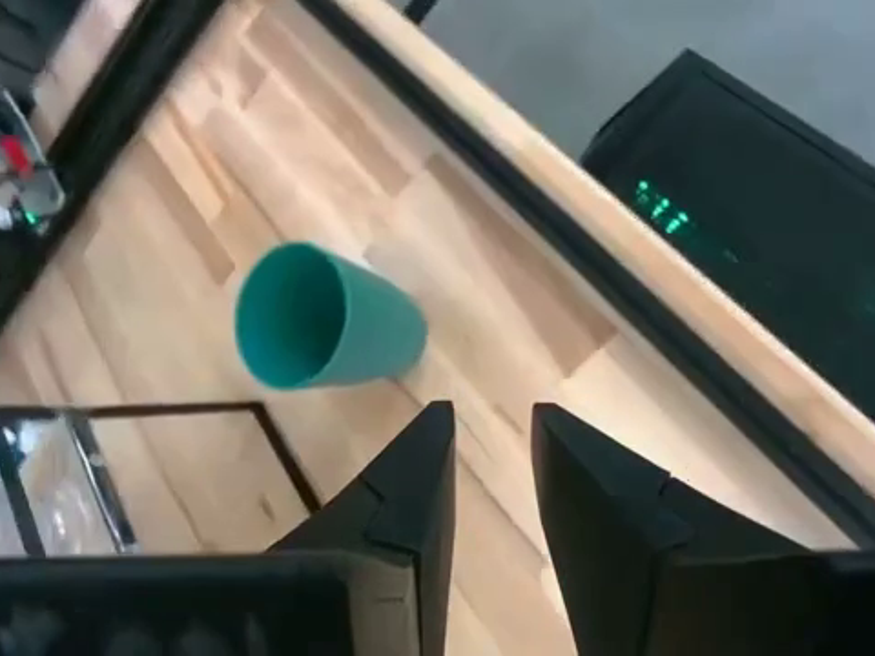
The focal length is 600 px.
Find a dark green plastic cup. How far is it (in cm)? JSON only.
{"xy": [305, 334], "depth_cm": 36.3}
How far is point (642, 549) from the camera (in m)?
0.07
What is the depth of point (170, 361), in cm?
49.7
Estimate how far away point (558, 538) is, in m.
0.09
